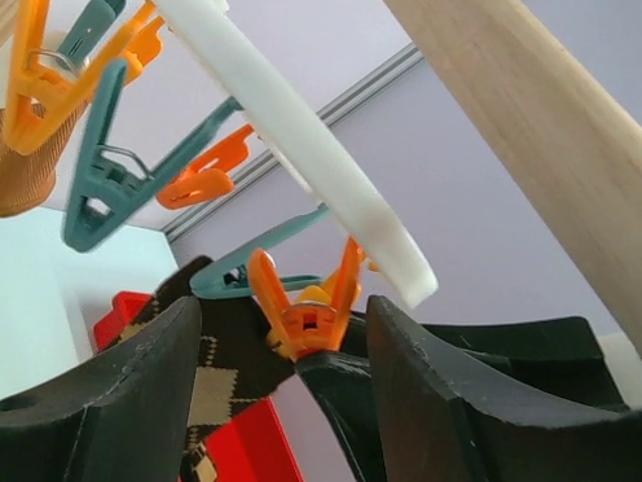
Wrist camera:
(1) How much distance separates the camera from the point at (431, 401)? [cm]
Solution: 8.5
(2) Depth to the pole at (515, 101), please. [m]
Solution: 0.121
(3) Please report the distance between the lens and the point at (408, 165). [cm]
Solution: 87.0
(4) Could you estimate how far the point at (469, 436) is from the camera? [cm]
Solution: 6.8
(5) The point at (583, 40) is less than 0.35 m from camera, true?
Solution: No.
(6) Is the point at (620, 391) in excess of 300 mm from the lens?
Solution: No.
